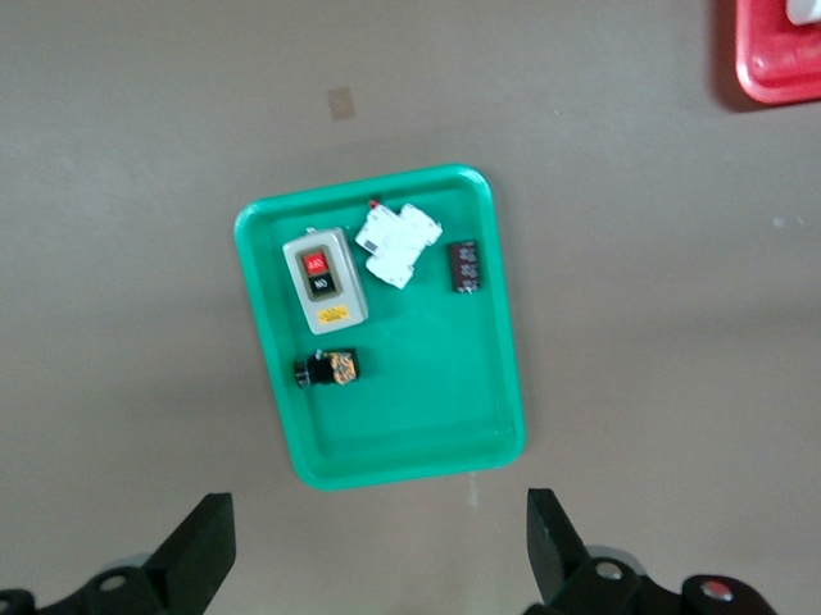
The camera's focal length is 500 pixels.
To center the yellow label near (338, 313) on the tool axis, the gripper moves 66 mm left and 33 mm up.
With the gripper as reference, the green tray near (431, 409) sits to the right.
For the fingertips to be even with the green tray near (431, 409), the arm must advance 401 mm.
Only counting the approach direction, the yellow label near (338, 313) is forward of the fingertip plane by 335 mm.
